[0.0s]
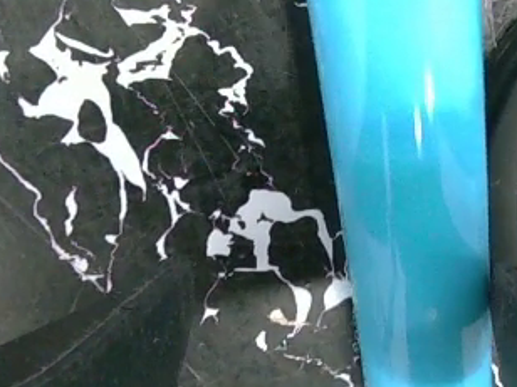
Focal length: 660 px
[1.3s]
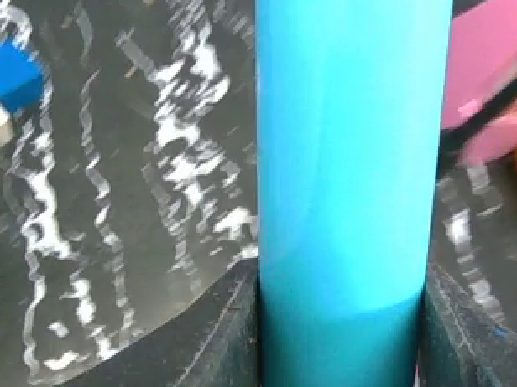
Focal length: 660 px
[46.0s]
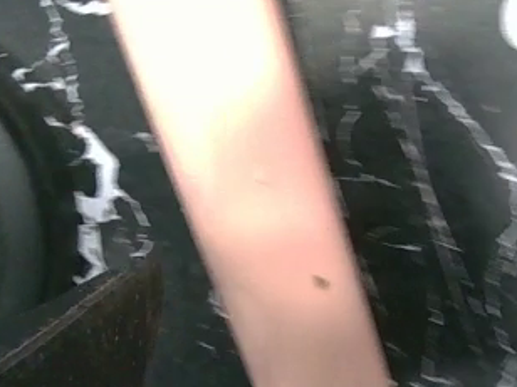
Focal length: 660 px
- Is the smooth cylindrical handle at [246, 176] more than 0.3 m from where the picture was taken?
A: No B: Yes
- A
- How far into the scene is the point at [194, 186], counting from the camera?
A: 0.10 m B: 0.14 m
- B
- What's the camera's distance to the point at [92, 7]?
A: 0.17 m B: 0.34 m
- A
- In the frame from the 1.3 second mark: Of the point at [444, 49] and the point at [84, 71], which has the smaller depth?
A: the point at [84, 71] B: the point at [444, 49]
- B
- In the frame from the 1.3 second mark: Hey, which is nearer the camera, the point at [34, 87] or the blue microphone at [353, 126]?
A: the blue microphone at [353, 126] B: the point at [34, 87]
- A
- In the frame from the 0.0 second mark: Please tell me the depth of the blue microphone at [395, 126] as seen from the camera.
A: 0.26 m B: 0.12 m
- B
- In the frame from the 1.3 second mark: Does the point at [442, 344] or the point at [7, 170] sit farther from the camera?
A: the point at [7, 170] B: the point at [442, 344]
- A
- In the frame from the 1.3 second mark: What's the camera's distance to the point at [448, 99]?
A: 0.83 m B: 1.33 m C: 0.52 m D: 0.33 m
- C
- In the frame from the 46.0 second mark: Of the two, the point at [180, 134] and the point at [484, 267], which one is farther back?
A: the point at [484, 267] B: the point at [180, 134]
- A
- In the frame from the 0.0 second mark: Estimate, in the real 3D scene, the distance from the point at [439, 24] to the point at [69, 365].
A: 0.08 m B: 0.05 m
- A
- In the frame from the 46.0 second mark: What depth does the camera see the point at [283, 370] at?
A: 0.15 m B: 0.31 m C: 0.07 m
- A
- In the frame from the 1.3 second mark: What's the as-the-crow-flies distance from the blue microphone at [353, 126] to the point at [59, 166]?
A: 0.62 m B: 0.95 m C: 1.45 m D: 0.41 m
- D
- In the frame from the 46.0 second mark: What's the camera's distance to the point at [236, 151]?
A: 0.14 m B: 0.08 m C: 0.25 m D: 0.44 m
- A
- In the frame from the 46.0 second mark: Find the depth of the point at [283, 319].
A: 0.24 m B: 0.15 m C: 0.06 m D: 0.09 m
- B
